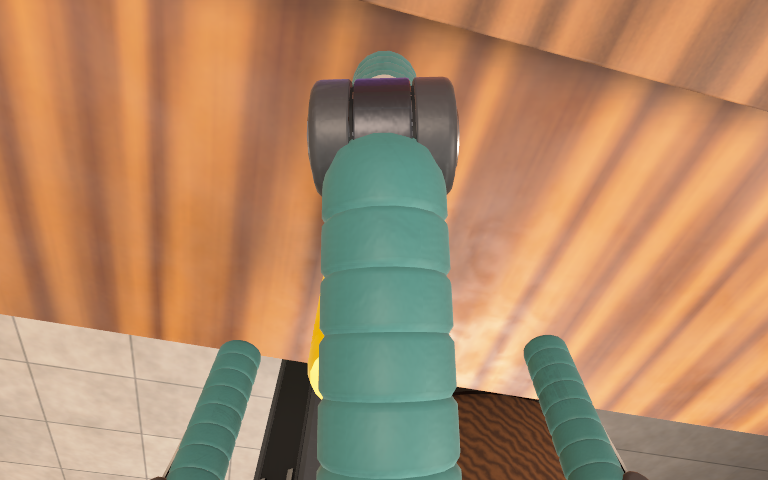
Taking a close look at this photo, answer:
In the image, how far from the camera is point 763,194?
0.918 feet

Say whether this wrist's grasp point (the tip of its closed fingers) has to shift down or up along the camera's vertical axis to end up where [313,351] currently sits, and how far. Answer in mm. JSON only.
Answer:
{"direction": "down", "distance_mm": 43}

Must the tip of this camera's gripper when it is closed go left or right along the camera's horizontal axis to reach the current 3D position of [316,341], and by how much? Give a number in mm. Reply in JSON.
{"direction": "left", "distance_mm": 36}

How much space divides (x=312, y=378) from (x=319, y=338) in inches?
0.84

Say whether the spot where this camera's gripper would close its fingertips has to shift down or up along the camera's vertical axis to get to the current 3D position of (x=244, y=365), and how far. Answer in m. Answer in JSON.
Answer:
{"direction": "down", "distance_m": 0.027}

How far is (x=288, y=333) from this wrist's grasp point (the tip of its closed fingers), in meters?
0.240

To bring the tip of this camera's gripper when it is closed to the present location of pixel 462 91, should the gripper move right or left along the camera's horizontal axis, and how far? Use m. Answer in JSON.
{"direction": "right", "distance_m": 0.041}

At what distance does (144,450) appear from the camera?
188.0 cm

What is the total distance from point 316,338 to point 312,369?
0.015 meters

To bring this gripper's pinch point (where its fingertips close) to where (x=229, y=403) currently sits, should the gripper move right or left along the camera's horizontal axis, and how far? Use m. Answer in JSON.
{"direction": "left", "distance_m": 0.046}

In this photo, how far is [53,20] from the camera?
22.4cm

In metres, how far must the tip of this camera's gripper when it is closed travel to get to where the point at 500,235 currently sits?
0.183

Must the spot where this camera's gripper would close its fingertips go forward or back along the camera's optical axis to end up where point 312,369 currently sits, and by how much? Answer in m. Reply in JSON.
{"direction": "forward", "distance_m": 0.091}

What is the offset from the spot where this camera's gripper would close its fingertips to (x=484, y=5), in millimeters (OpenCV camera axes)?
(44, -119, 71)

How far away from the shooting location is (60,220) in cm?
29.1

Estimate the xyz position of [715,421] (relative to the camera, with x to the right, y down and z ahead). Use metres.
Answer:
(0.310, 0.169, 0.418)

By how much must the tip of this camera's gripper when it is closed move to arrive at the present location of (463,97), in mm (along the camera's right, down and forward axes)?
(42, -90, 113)

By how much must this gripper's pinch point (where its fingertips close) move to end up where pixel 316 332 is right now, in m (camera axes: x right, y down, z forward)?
(-0.037, 0.036, 0.101)

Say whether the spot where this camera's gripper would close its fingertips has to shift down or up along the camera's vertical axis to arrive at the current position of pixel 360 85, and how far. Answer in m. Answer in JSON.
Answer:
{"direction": "up", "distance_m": 0.029}
